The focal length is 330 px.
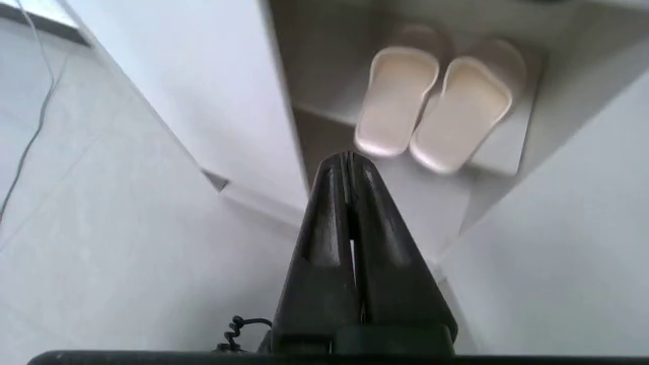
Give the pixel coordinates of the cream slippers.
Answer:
[442,96]

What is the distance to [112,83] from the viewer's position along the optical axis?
1.032m

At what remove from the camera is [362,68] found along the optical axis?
0.485 m

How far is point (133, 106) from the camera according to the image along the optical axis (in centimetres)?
99.0

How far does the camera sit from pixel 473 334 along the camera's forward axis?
0.644 m
